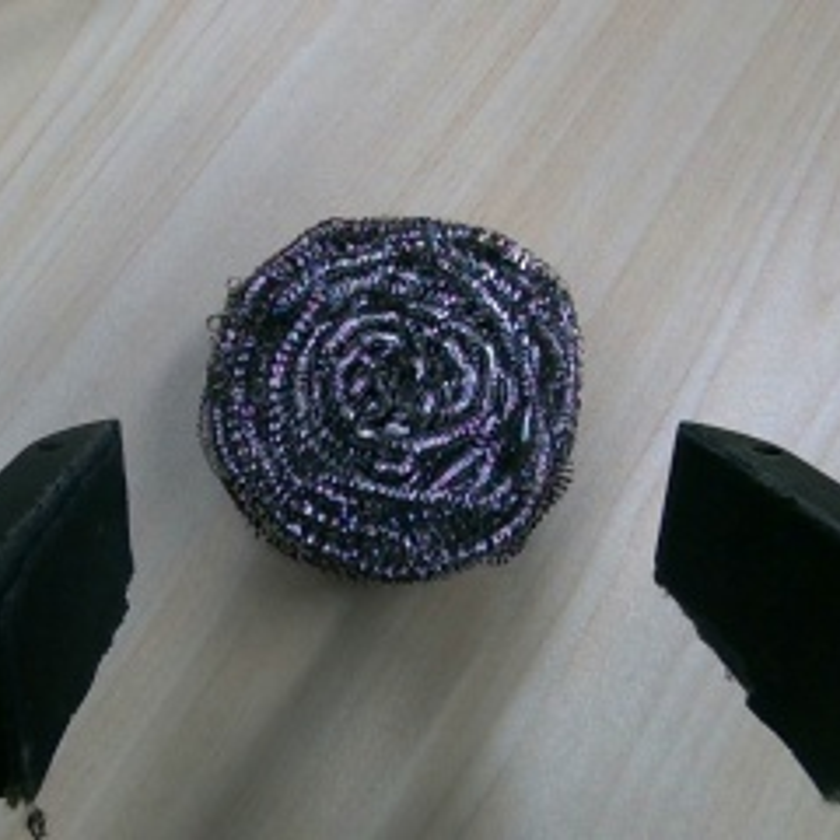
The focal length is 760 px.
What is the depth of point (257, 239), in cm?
15.2
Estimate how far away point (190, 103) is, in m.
0.159
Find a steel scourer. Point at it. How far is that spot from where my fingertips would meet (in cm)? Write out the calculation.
Where the fingertips would meet: at (394, 470), depth ≈ 11.4 cm
Steel scourer: at (393, 397), depth ≈ 10.5 cm
Forward = object depth - fingertip depth = 10.5 - 11.4 = -0.9 cm
Right of the fingertips ≈ -0.1 cm
Down from the fingertips ≈ -1.1 cm
Distance = sqrt(forward^2 + right^2 + down^2) = sqrt((-0.9)^2 + (-0.1)^2 + (-1.1)^2) = 1.4 cm
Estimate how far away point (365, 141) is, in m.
0.158
